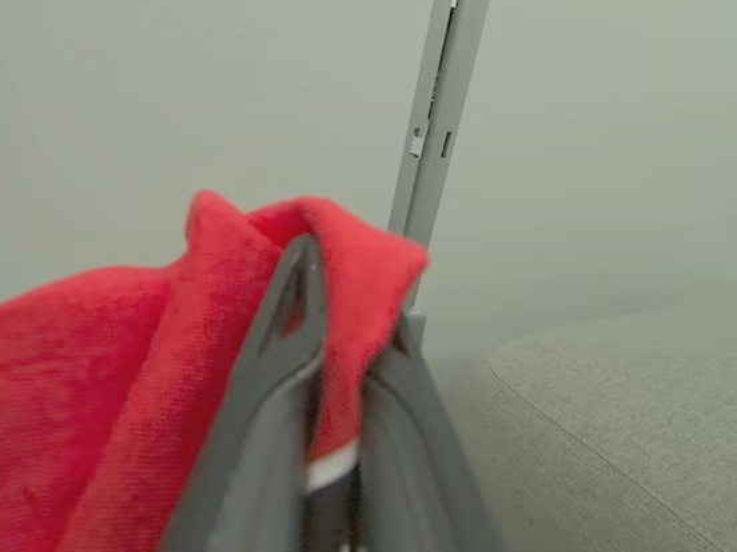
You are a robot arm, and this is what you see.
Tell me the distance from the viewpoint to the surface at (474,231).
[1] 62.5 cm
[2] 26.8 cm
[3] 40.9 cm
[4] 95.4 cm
4
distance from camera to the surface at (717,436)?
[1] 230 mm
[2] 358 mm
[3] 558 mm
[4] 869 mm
3
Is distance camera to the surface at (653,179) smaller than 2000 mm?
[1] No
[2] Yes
2
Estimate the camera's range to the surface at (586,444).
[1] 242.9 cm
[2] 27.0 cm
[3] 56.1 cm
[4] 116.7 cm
3
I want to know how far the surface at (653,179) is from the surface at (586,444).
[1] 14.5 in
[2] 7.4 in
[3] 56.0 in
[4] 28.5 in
4
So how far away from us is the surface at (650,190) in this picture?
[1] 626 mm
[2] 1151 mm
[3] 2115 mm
2
